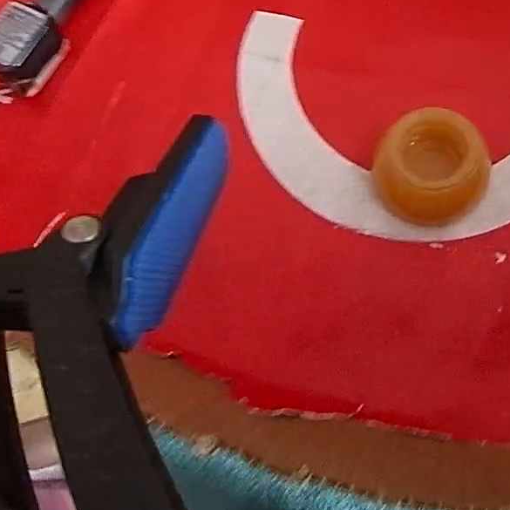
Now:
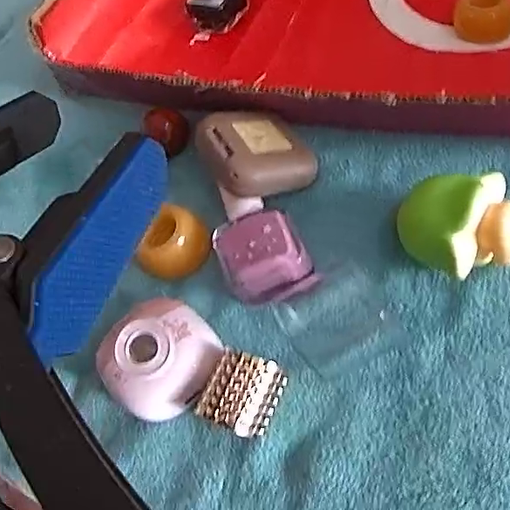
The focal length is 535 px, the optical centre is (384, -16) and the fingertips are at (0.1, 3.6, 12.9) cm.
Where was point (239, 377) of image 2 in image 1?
out of view
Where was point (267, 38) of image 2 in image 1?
[75, 130]
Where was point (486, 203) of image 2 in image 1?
out of view
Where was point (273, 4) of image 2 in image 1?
[97, 53]
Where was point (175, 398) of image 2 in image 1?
out of view
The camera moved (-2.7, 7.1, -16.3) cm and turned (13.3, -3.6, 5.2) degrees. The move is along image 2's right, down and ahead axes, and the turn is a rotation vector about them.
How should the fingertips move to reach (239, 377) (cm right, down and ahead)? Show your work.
In image 1: out of view, so can't triangulate
Estimated depth ~ 14.3 cm
Right of the camera ~ -5.0 cm
Down from the camera ~ 13.6 cm
From the fingertips = (right, down, depth) - fingertips = (-5.0, 13.6, 14.3) - (0.1, 3.6, 12.9) = (-5.1, 10.0, 1.4) cm
Between the fingers? no
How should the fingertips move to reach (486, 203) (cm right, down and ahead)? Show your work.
In image 1: out of view, so can't triangulate
Estimated depth ~ 18.4 cm
Right of the camera ~ 3.8 cm
Down from the camera ~ 8.1 cm
From the fingertips = (right, down, depth) - fingertips = (3.8, 8.1, 18.4) - (0.1, 3.6, 12.9) = (3.7, 4.5, 5.5) cm
Between the fingers? no
